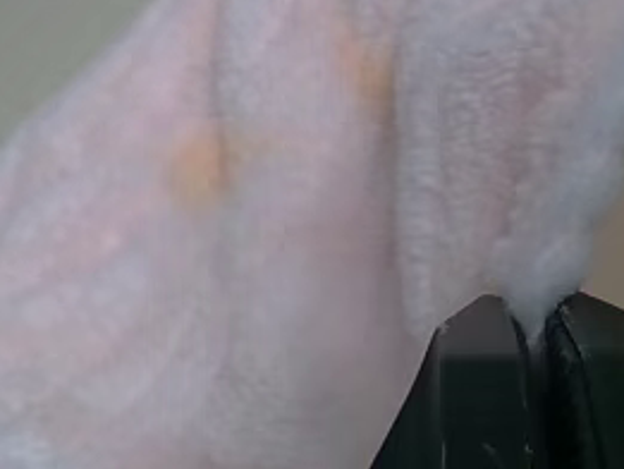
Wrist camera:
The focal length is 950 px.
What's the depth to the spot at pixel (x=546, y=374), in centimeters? 8.1
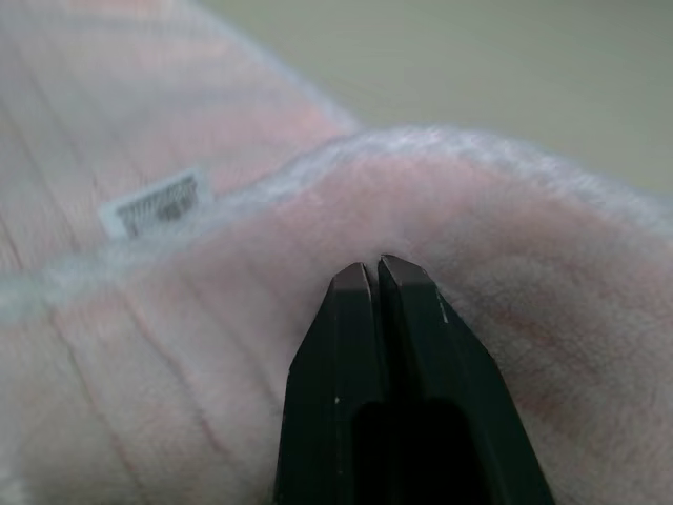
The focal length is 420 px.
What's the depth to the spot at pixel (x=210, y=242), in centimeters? 9.8
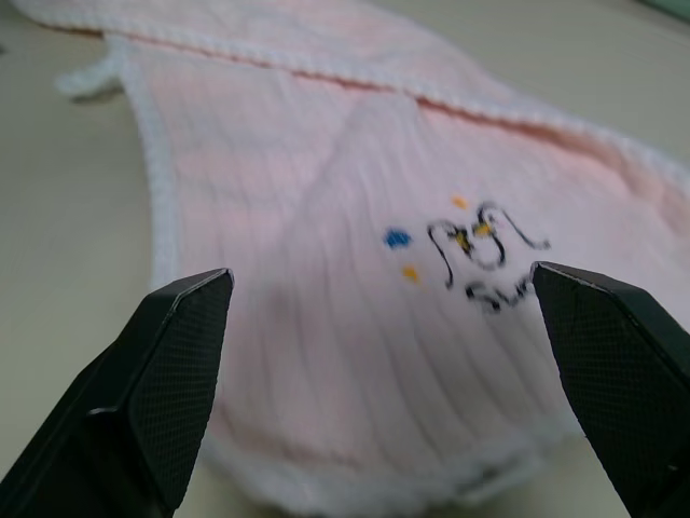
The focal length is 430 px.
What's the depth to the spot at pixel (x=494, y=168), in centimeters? 20.1
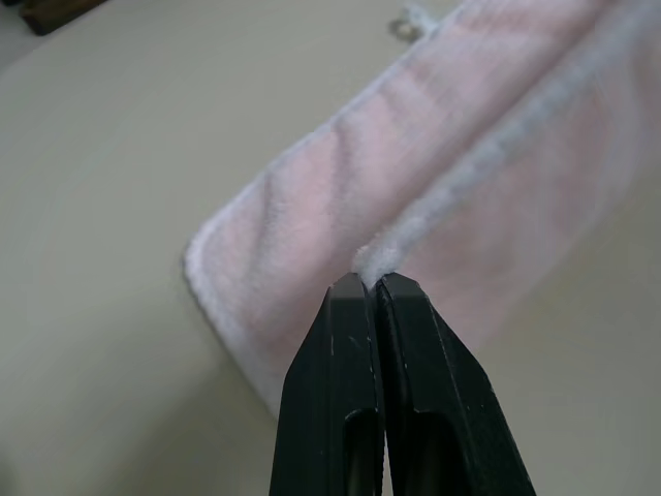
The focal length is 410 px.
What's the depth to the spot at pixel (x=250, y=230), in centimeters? 21.4
